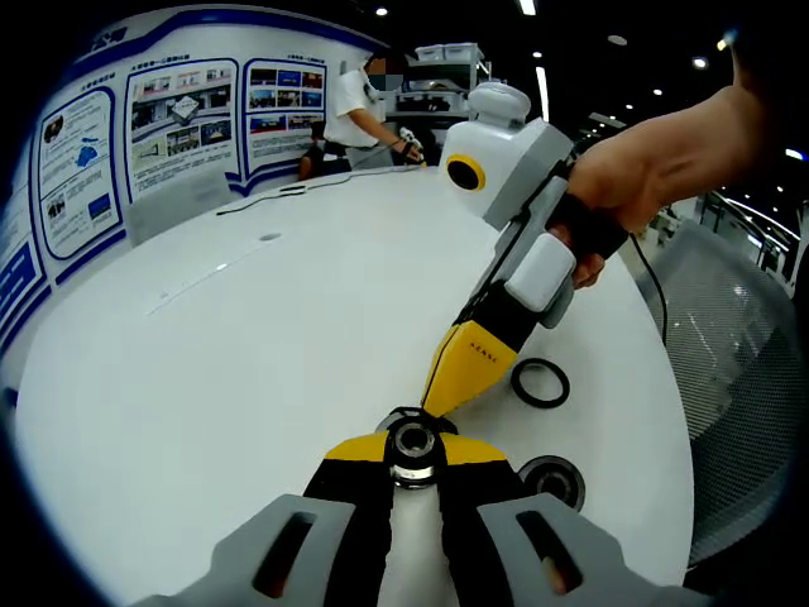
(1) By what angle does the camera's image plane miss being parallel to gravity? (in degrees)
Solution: 34°
